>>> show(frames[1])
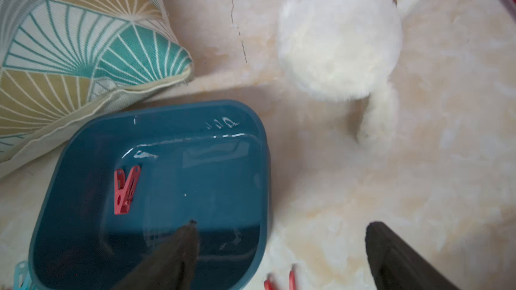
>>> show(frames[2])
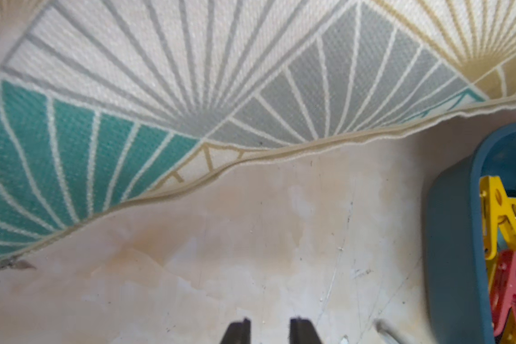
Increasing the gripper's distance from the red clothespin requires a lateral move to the left.
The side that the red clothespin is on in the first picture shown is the left.
